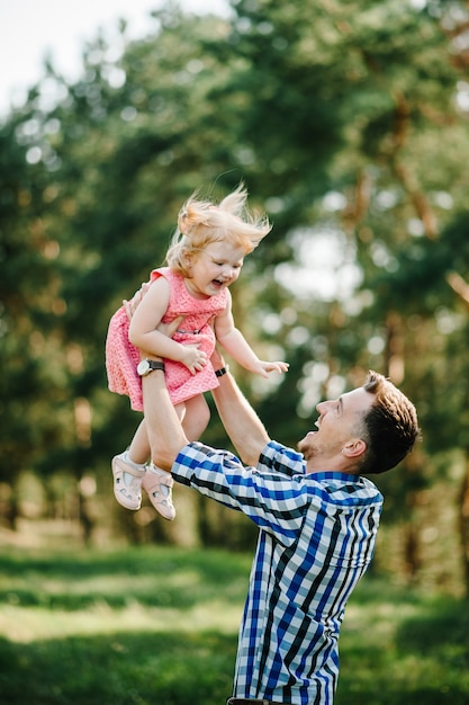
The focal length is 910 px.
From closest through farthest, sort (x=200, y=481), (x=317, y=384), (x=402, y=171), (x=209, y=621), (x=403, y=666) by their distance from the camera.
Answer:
(x=200, y=481)
(x=403, y=666)
(x=209, y=621)
(x=402, y=171)
(x=317, y=384)

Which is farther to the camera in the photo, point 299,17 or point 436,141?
point 436,141

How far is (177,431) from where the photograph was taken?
2801 mm

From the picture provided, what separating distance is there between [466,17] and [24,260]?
15.6m

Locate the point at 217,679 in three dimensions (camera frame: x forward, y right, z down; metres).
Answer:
(7.48, -0.14, 2.70)

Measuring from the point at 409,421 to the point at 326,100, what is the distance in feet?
31.5

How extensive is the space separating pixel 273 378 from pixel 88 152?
8.14 meters

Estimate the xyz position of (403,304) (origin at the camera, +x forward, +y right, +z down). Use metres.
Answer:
(11.25, 2.10, -0.59)

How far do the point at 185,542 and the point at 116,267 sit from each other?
13.9 metres

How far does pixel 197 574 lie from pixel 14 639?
6417 mm

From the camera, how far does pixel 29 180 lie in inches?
931

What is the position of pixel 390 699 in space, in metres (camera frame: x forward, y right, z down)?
(7.03, 1.21, 2.69)

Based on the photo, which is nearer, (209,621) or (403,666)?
(403,666)

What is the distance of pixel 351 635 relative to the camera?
9.56 m

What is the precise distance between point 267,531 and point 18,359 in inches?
917

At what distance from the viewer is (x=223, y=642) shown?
938 cm

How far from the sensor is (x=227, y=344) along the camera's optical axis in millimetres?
3258

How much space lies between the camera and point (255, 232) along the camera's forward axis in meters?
2.88

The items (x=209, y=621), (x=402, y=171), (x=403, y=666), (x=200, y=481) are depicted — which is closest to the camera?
(x=200, y=481)

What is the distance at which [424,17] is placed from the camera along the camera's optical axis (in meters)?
11.1

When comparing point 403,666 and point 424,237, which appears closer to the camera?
point 403,666

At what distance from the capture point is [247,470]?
2801 millimetres

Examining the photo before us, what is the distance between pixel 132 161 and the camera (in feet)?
62.1
